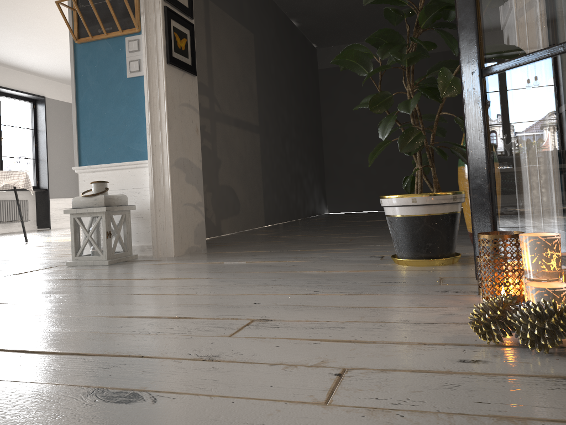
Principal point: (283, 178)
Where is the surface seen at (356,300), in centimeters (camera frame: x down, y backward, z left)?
(35, -143, -22)

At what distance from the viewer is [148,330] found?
1216mm

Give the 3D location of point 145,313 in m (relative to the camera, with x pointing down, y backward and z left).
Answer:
(0.39, -1.40, 0.40)

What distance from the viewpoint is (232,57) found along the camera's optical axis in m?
5.14

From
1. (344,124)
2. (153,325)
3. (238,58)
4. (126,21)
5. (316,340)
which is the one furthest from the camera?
(344,124)

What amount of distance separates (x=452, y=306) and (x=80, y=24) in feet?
9.62

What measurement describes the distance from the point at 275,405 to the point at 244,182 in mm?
4488

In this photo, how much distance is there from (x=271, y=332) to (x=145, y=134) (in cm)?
217

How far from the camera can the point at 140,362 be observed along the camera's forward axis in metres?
0.97

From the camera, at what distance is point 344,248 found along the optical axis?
9.21 feet

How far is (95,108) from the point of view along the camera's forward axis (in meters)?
3.16

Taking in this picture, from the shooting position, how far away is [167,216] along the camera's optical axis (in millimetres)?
2947

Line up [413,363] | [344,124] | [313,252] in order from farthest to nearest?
[344,124]
[313,252]
[413,363]

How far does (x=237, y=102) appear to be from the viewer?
517 cm

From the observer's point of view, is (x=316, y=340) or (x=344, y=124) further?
(x=344, y=124)

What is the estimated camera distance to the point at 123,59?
3102 millimetres

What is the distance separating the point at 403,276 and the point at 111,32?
2411mm

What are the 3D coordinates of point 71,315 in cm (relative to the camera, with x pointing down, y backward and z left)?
(41, -146, 63)

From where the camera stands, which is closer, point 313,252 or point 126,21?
point 313,252

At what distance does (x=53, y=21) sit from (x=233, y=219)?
4315 millimetres

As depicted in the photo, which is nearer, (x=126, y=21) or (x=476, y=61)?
(x=476, y=61)

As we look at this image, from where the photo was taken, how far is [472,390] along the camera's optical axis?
0.74 metres

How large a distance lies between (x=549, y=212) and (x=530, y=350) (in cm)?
56
